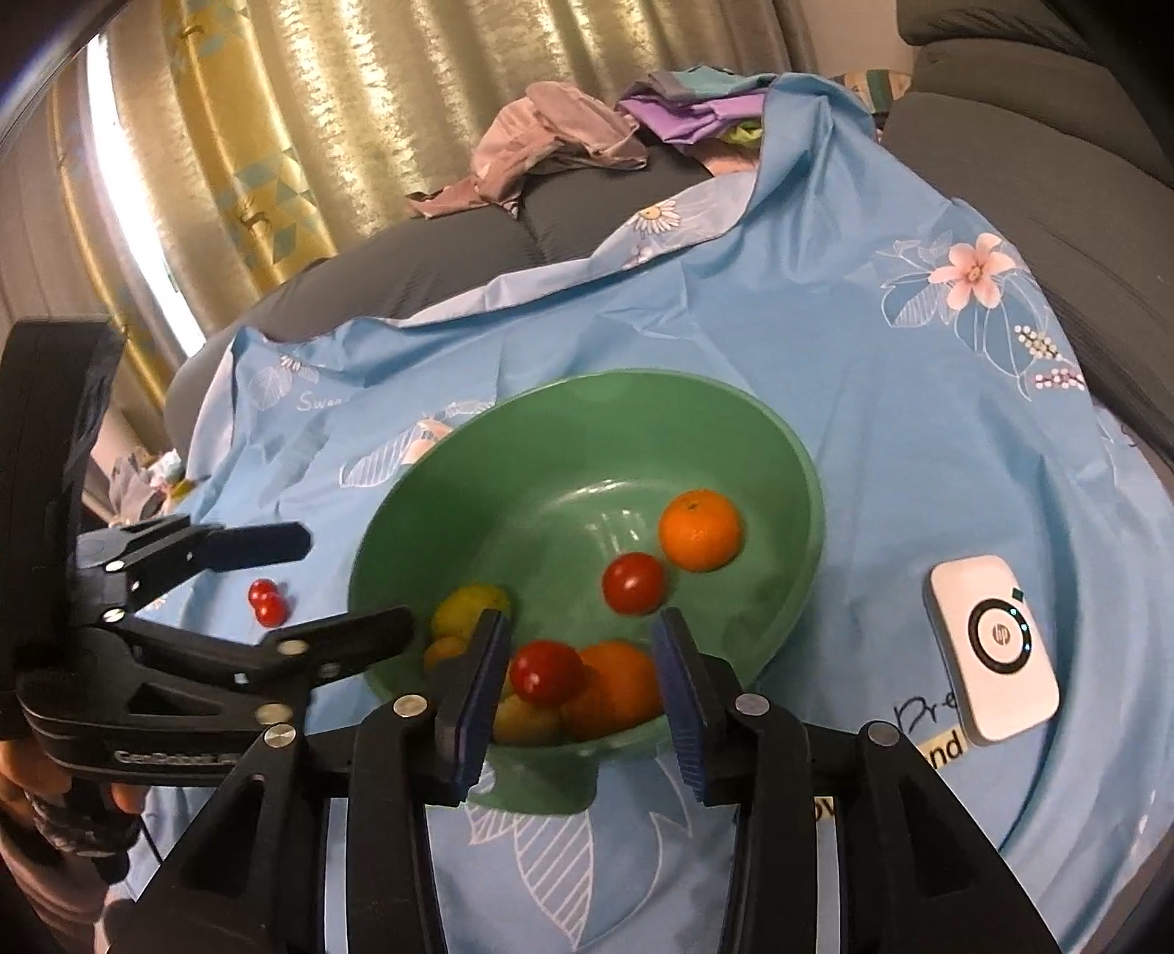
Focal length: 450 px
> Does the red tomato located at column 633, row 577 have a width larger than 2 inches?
no
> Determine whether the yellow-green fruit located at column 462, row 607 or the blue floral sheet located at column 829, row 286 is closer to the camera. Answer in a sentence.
The nearer to the camera, of the yellow-green fruit located at column 462, row 607 and the blue floral sheet located at column 829, row 286, is the yellow-green fruit.
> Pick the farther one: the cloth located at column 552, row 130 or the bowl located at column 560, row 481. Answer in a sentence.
In this photo, of the cloth located at column 552, row 130 and the bowl located at column 560, row 481, the more distant one is the cloth.
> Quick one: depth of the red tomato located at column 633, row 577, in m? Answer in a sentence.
The red tomato located at column 633, row 577 lies at roughly 0.203 meters from the camera.
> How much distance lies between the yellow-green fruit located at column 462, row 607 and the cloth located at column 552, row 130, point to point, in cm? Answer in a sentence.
The cloth located at column 552, row 130 lies at a distance from the yellow-green fruit located at column 462, row 607 of about 60.7 centimeters.
